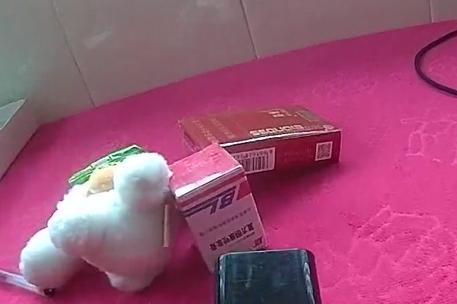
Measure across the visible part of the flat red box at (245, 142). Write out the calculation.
True size ≈ 8.8 cm
Endpoints: (192, 147), (341, 134)
Size in the image = √((341 − 192)² + (147 − 134)²) = 150 px
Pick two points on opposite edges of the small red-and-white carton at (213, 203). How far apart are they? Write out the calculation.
True size ≈ 3.3 cm
Endpoints: (182, 218), (249, 186)
Size in the image = √((249 − 182)² + (218 − 186)²) = 74 px
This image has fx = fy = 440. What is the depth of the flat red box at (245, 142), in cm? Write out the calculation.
Distance = focal length × true size ÷ size in the image = 440 × 8.8 ÷ 150 = 25.8 cm
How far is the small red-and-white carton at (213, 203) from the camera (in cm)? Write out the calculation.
Distance = focal length × true size ÷ size in the image = 440 × 3.3 ÷ 74 = 19.6 cm
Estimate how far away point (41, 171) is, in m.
0.376
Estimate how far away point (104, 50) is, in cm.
43.6
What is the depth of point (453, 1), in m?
0.410
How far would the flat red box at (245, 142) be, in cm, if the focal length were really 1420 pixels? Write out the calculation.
Distance = focal length × true size ÷ size in the image = 1420 × 8.8 ÷ 150 = 83.3 cm
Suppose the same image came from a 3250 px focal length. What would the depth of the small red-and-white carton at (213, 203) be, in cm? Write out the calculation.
Distance = focal length × true size ÷ size in the image = 3250 × 3.3 ÷ 74 = 144.9 cm
